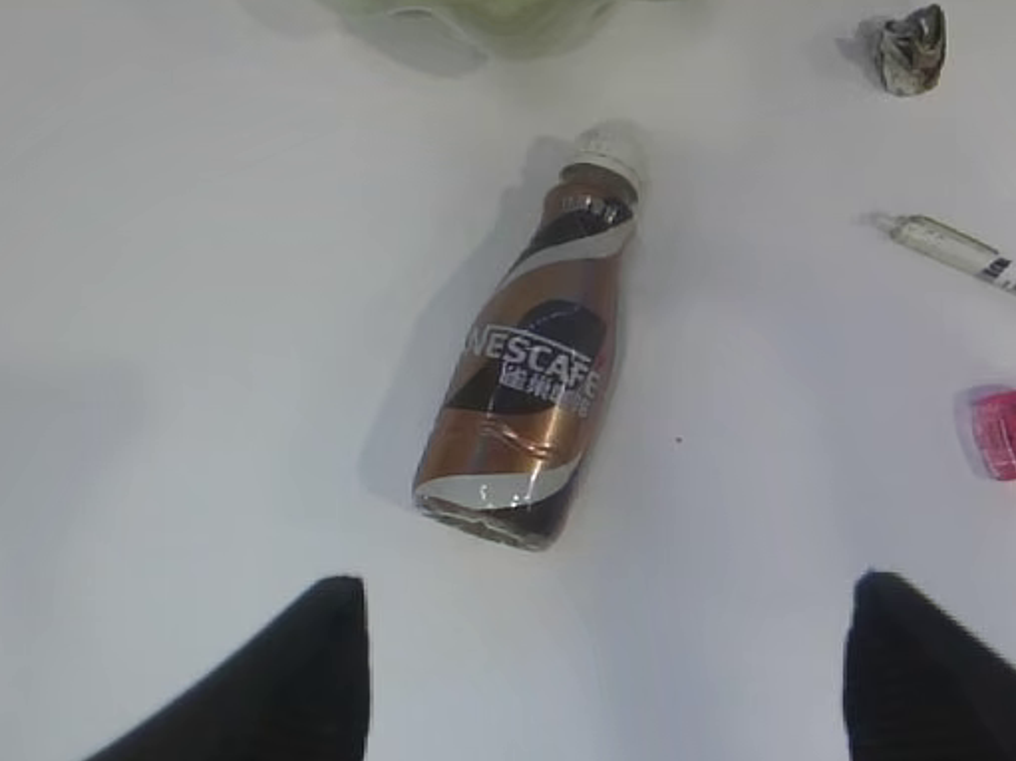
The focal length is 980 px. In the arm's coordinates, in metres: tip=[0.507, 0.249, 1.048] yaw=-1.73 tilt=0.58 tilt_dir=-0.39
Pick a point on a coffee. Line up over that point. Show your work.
Coffee: pixel (533, 382)
Spot straight below the gripper: (497, 595)
Error right in the picture ≈ 0.008 m
Error up in the picture ≈ 0.075 m
Picture right, in the arm's axes = (cos(yaw), sin(yaw)) = (cos(-1.73), sin(-1.73)) = (-0.159, -0.987)
Picture up, in the arm's axes = (-sin(yaw), cos(yaw)) = (0.987, -0.159)
Move = error right × picture right + error up × picture up = 0.008 × (-0.159, -0.987) + 0.075 × (0.987, -0.159) = (0.073, -0.020) m
New position = tip + move = (0.507, 0.249) + (0.073, -0.020) = (0.580, 0.229) m
Length of the move = √(0.073² + (-0.020)²) = 0.076 m
Lined up already (within 0.02 m)? 0.076 ≥ 0.02, so no
